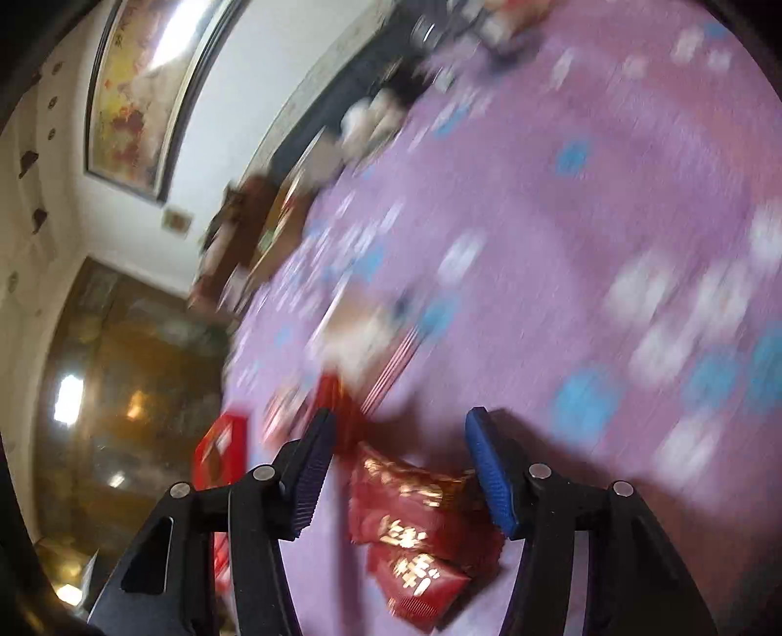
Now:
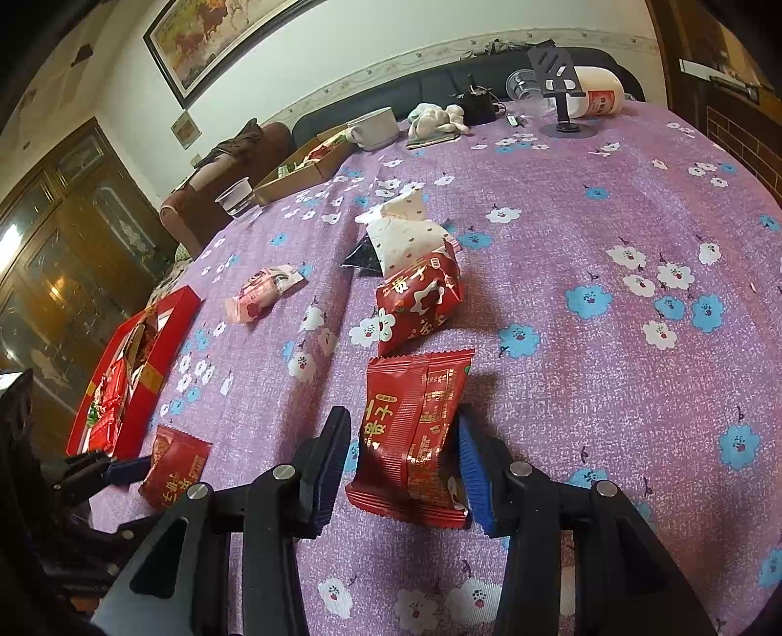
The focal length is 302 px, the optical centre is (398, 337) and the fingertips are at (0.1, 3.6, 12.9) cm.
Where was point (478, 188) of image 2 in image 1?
[428, 212]
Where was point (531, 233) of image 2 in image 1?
[498, 284]
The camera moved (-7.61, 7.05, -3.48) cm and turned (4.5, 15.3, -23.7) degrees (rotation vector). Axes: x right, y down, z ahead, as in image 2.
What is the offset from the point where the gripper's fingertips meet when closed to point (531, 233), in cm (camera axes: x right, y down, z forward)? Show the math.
Match in image 1: (498, 284)
Lens distortion: too large to triangulate
Depth ≈ 18.3 cm
Right of the camera ≈ 9.0 cm
Down from the camera ≈ -7.1 cm
From the fingertips = (right, down, depth) - fingertips = (9.0, -7.1, 18.3) - (0.1, 3.6, 12.9) = (8.9, -10.7, 5.4) cm
Between the fingers? no
